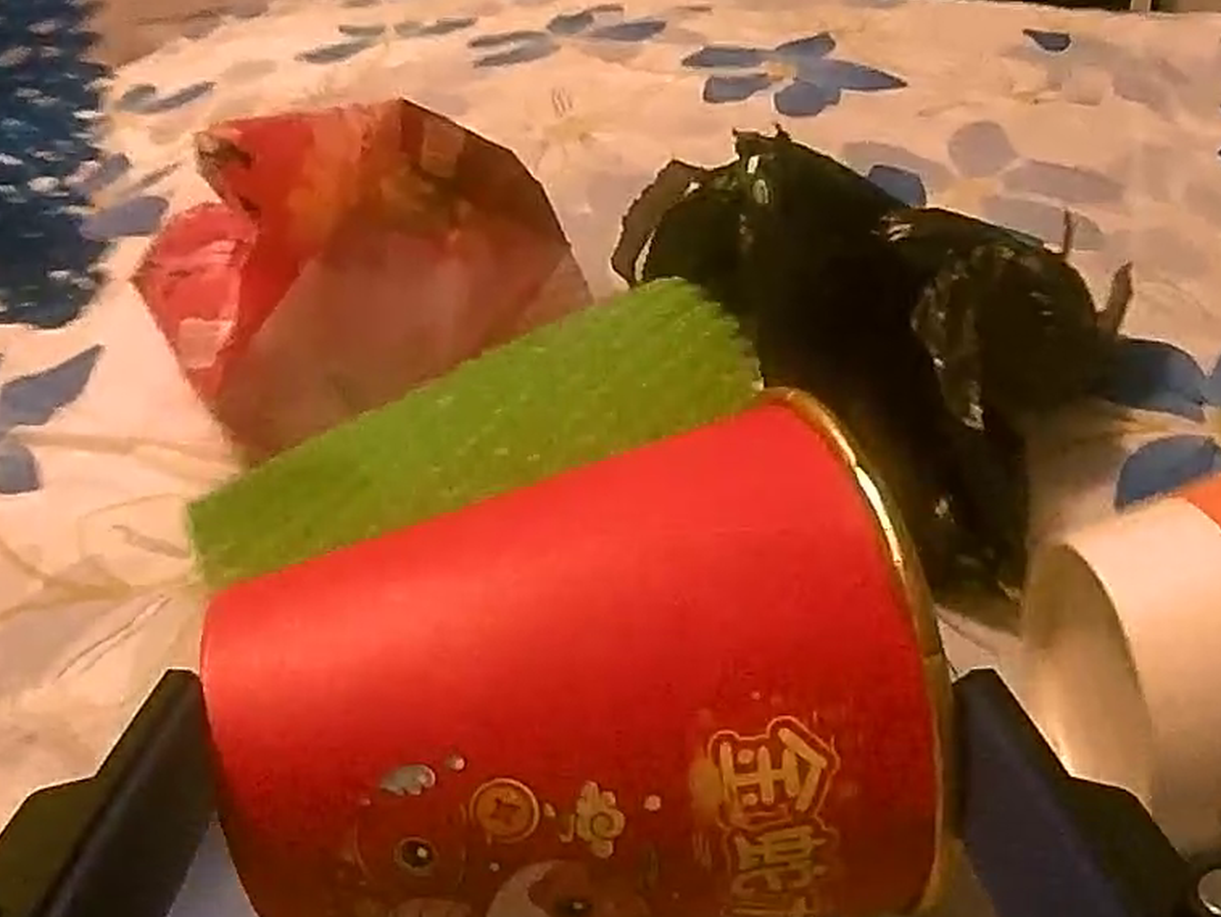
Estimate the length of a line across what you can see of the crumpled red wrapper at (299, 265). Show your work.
Real size ≈ 10.0 cm
Opposite edges: (159, 331), (521, 162)
Apparent size = √((521 − 159)² + (331 − 162)²) = 400 px
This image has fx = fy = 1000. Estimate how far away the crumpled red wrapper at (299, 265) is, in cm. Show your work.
Depth = focal length × real size / apparent size = 1000 × 10.0 / 400 = 25.0 cm
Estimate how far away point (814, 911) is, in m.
0.108
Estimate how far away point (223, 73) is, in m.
0.536
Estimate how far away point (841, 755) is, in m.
0.102
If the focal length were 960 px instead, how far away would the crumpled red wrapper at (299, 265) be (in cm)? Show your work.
Depth = focal length × real size / apparent size = 960 × 10.0 / 400 = 24.0 cm
